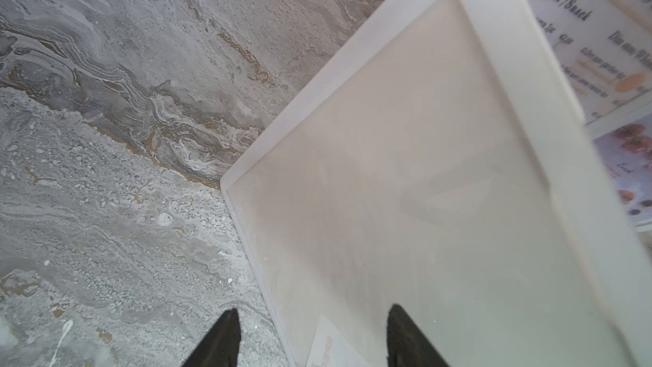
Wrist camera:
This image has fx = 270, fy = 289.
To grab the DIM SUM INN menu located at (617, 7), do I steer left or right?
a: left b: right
b
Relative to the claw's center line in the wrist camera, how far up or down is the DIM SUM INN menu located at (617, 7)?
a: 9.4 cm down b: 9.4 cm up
b
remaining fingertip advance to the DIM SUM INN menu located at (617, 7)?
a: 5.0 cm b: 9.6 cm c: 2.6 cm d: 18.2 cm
b
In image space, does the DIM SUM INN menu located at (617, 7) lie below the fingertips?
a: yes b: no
b
